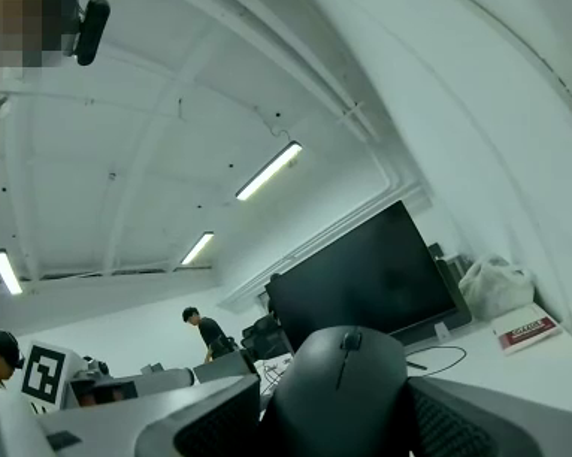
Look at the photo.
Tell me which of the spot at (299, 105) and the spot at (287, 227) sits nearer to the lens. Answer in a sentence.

Of the two, the spot at (299, 105) and the spot at (287, 227), the one nearest the camera is the spot at (299, 105).

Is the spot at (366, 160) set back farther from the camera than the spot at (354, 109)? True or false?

true

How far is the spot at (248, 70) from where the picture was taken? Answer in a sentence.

The spot at (248, 70) appears at a camera distance of 227 centimeters.

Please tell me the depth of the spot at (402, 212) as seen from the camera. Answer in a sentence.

The spot at (402, 212) lies at roughly 59 centimeters from the camera.

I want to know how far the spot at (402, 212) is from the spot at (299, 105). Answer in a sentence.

A string stretched from the spot at (402, 212) to the spot at (299, 105) would measure 278 centimeters.

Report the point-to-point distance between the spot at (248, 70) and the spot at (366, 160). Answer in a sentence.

In the real scene, the spot at (248, 70) and the spot at (366, 160) are separated by 200 centimeters, point to point.

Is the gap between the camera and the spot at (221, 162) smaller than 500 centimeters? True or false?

true

